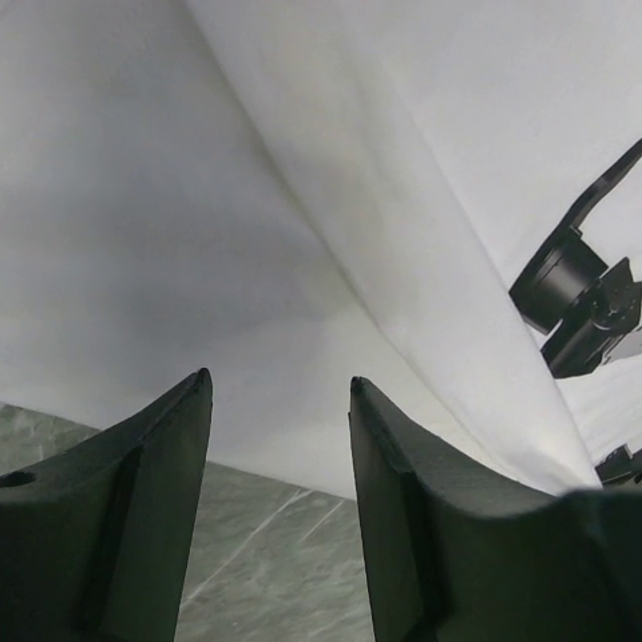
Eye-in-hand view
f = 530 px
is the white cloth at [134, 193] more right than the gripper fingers no
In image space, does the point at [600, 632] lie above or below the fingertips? below
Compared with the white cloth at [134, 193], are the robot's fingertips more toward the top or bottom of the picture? bottom
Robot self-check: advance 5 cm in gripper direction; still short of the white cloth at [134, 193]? no
